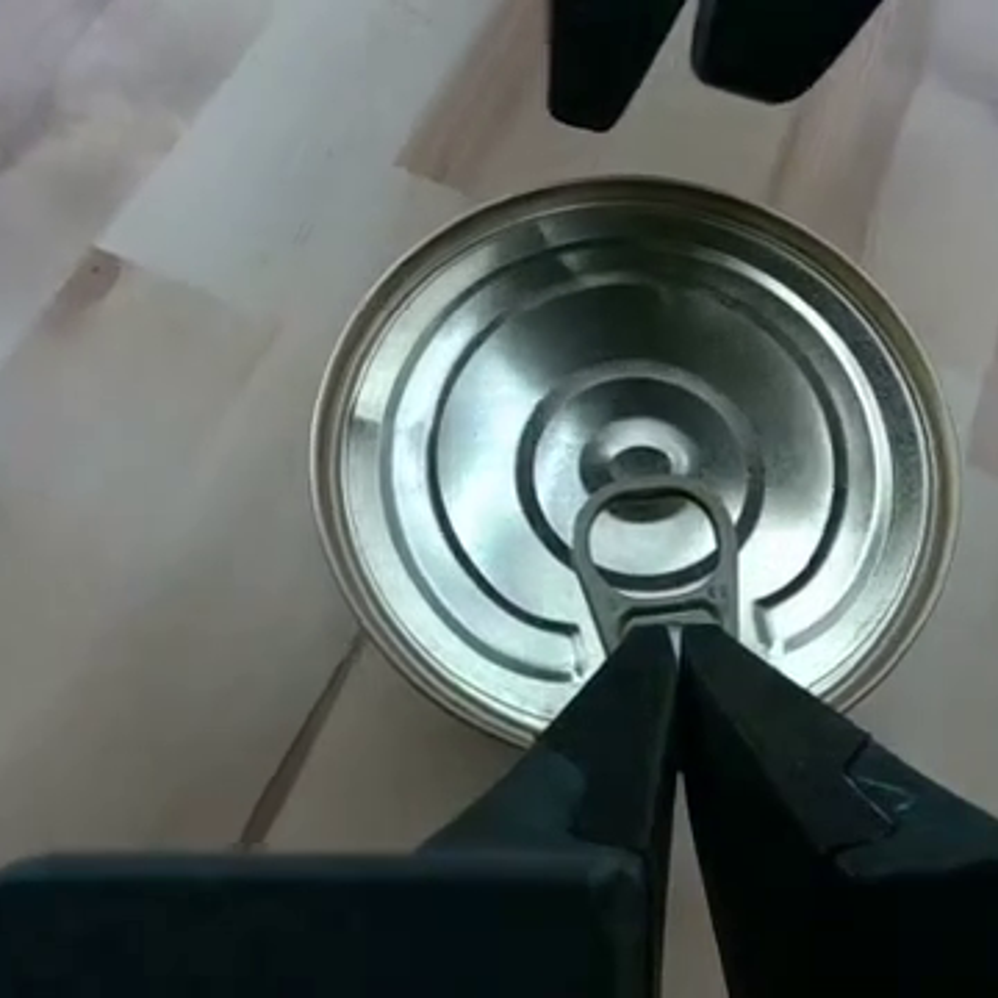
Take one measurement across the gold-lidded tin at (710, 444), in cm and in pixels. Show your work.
True size: about 8.2 cm
Opposite edges: (314, 486), (945, 420)
Apparent size = sqrt((945 - 314)^2 + (486 - 420)^2) = 634 px
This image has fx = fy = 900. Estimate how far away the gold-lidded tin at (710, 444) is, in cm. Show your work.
Depth = focal length * true size / apparent size = 900 * 8.2 / 634 = 11.6 cm
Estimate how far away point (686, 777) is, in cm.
9.3
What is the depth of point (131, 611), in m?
0.13
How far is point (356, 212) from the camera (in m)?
0.16
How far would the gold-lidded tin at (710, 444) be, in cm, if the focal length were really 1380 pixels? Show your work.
Depth = focal length * true size / apparent size = 1380 * 8.2 / 634 = 17.8 cm
